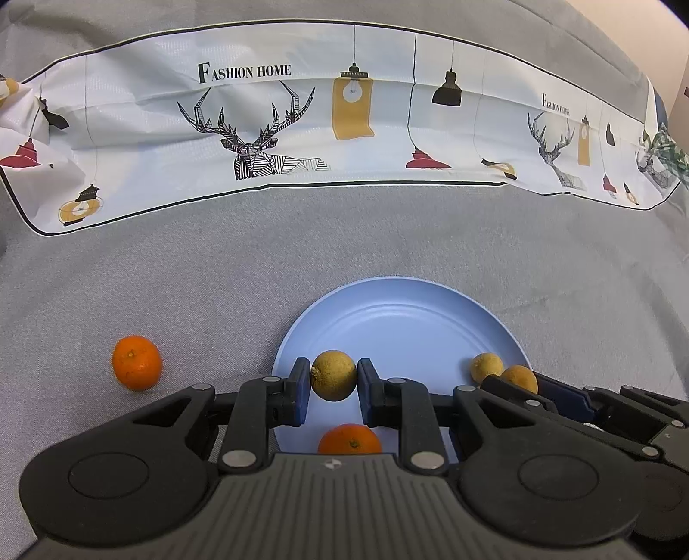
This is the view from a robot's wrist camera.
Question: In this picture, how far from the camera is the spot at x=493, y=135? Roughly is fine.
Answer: 20 in

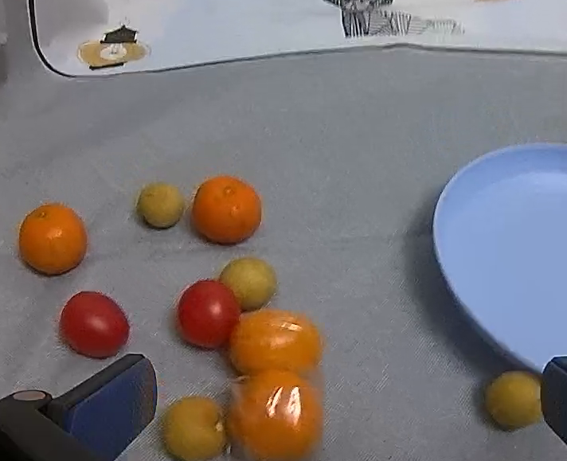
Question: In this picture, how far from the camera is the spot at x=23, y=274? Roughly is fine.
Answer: 12 in

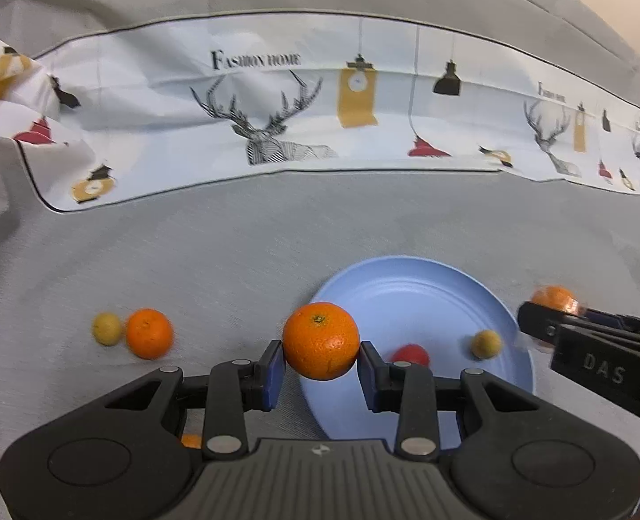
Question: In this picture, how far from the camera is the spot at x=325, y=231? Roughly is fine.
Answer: 13 in

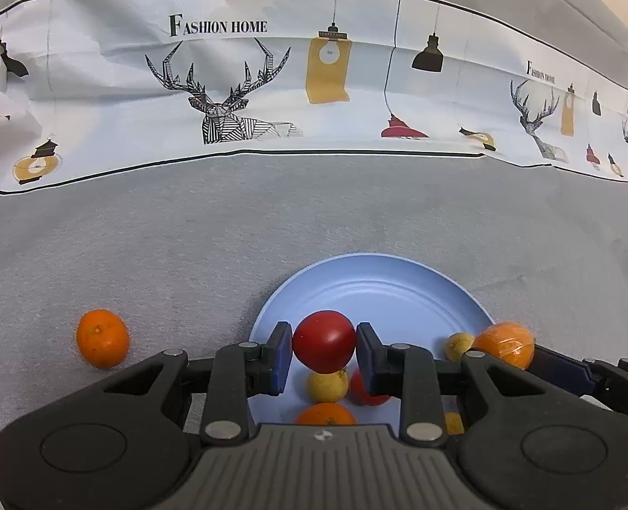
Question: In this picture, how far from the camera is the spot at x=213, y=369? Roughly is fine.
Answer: 3 in

